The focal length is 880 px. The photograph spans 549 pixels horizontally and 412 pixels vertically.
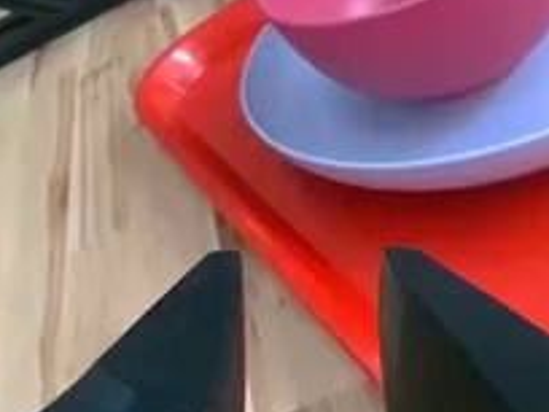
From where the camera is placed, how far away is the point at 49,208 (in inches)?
20.56

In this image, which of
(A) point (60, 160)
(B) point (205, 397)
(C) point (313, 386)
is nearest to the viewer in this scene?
(B) point (205, 397)

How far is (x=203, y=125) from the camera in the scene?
509 millimetres

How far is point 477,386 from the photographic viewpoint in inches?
2.85

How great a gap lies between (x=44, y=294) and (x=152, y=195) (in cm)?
7.9

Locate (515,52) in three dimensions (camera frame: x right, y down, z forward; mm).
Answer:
(101, -65, 370)

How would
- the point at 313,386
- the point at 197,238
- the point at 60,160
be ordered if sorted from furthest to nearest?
the point at 60,160, the point at 197,238, the point at 313,386

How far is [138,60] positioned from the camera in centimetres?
63.7

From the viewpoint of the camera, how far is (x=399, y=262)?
0.336 feet

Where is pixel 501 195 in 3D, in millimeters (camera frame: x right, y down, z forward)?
(92, -5, 360)

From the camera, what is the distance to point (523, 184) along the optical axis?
1.179 feet

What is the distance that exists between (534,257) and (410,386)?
0.25 metres

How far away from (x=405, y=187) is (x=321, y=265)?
50 millimetres

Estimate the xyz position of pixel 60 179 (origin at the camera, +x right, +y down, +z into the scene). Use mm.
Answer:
(-136, -17, 548)

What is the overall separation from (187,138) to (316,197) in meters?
0.11

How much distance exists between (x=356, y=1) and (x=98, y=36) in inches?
12.75

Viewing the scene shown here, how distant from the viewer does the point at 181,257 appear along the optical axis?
42.6cm

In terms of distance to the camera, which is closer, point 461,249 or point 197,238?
point 461,249

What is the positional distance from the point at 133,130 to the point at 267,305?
0.22 m

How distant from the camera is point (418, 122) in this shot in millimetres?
414

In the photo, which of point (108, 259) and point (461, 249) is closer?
point (461, 249)

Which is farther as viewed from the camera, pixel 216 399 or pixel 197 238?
pixel 197 238

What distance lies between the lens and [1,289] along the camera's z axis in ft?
1.57
